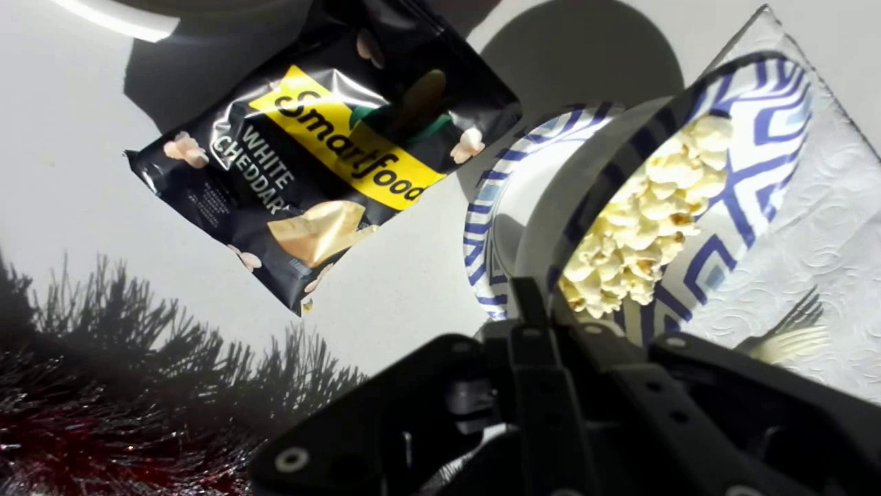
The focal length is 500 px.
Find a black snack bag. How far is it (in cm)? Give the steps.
Pixel: (331, 151)
Edges: (209, 235), (450, 25)
Apparent size = sqrt((450 - 209)**2 + (235 - 25)**2) = 320 px
Actual size ~ 15.5 cm
Distance = focal length * actual size / apparent size = 500 * 15.5 / 320 = 24.2 cm
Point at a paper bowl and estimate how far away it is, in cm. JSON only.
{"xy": [751, 166], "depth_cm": 20.1}
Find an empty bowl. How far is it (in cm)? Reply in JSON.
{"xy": [489, 206], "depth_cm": 27.8}
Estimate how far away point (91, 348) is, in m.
0.31
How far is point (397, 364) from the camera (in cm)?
11.4
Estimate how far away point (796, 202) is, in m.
0.35
